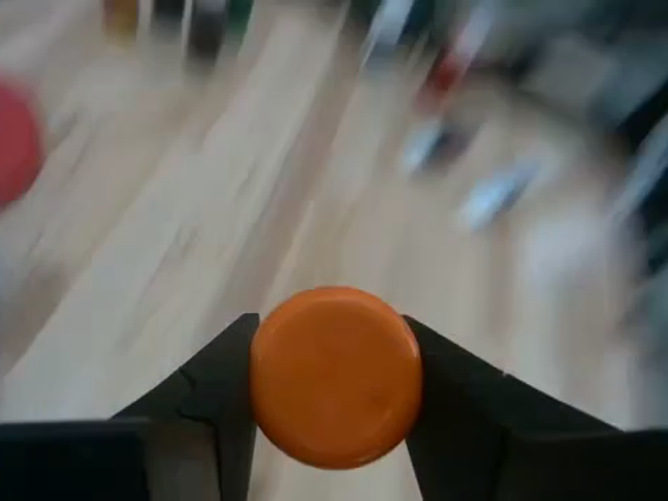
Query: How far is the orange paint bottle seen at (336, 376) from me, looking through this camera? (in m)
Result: Its depth is about 0.079 m.
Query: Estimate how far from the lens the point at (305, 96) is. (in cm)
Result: Estimated at 49.4 cm.
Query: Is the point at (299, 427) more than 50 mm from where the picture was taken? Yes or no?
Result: Yes
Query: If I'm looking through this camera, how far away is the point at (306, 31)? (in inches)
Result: Approximately 22.1 in.
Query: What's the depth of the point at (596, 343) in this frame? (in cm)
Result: 45.8 cm from the camera.
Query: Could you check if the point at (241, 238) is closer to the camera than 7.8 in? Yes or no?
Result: No
